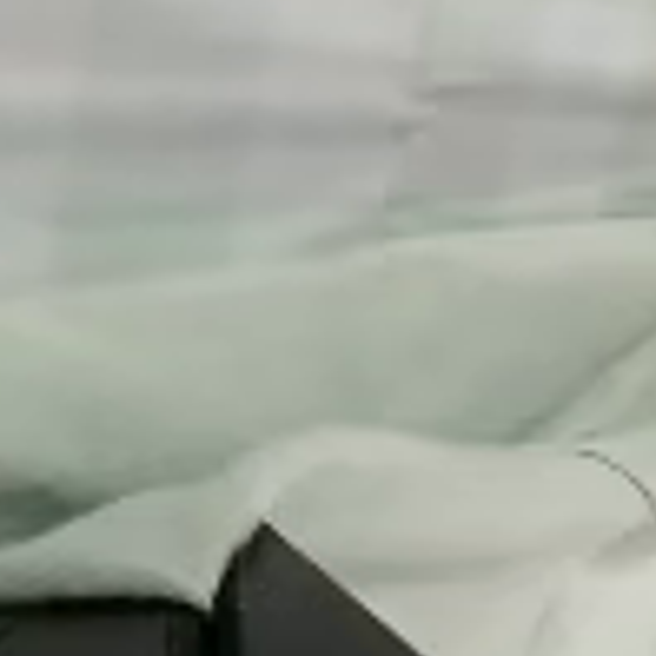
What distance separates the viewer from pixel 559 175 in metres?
0.340

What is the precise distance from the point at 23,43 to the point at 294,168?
0.066 m

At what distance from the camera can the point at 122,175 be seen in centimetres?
24.6

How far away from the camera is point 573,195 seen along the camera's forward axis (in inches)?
13.65

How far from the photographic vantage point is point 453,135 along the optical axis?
308 mm

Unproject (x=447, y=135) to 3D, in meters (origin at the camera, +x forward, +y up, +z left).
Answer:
(0.306, 0.037, -0.023)

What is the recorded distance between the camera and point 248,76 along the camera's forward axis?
0.260 meters

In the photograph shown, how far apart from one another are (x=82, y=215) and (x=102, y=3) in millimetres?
33

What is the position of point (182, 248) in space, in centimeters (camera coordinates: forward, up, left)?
(26.1, 1.3, 2.4)

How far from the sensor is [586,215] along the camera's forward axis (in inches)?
13.96

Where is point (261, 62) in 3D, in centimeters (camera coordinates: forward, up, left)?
(26.1, 4.4, 1.1)

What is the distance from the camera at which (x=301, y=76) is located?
10.62 inches

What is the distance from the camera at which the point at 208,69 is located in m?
0.253

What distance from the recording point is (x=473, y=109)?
310 millimetres
